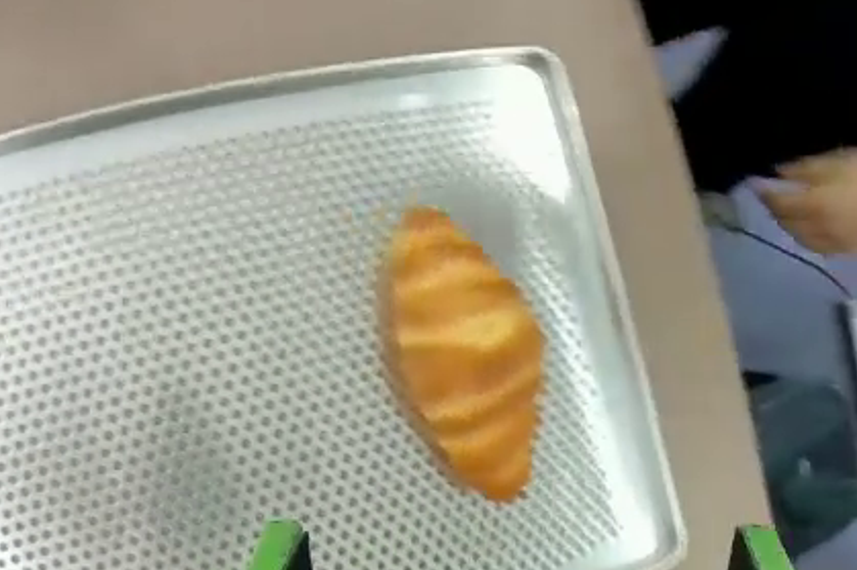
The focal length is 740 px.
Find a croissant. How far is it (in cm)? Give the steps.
Location: (463, 338)
Opposite edges: (461, 232), (469, 487)
Apparent size = sqrt((469 - 461)**2 + (487 - 232)**2) = 255 px
True size ~ 12.3 cm
Depth = focal length * true size / apparent size = 740 * 12.3 / 255 = 35.7 cm
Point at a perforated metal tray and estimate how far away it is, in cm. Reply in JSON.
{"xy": [121, 338], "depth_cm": 30.4}
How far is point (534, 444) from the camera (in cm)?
39.1
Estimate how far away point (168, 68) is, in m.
0.321
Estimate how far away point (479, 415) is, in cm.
33.6
